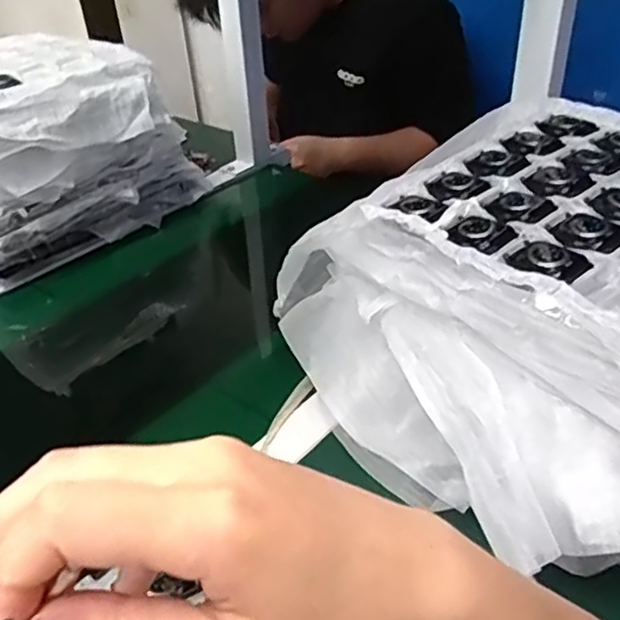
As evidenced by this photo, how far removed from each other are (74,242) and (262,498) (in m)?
0.675

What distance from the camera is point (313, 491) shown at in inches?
7.80

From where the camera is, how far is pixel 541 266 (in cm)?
40.4

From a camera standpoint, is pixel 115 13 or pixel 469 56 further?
pixel 115 13

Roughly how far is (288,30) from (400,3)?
0.596ft

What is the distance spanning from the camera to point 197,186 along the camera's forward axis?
0.880 m

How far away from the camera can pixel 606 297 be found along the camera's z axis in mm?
383

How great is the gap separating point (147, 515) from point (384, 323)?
34.5 centimetres

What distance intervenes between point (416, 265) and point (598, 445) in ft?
0.530

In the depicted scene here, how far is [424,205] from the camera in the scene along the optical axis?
480 millimetres

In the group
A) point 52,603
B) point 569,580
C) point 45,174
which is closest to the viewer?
point 52,603

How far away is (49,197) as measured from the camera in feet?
2.494

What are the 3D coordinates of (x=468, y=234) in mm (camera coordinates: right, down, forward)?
(105, -50, 440)

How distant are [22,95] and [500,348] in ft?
1.945

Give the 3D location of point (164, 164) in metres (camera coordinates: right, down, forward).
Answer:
(-0.184, -0.184, 0.847)

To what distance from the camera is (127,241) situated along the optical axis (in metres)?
0.833

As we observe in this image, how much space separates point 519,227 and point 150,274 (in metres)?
0.567

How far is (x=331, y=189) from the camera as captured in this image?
965 millimetres

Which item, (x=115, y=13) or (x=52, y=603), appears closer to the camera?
(x=52, y=603)

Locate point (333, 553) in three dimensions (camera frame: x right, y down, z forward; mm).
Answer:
(7, 69, 188)

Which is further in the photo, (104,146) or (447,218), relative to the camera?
(104,146)

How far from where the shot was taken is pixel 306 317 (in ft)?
1.820

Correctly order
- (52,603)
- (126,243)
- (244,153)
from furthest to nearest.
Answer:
(244,153)
(126,243)
(52,603)
